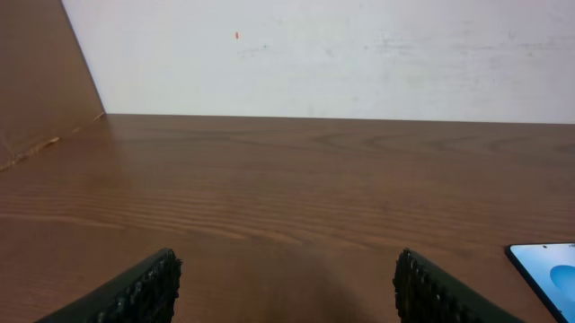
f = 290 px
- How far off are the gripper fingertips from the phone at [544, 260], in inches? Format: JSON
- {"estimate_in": 12.4}
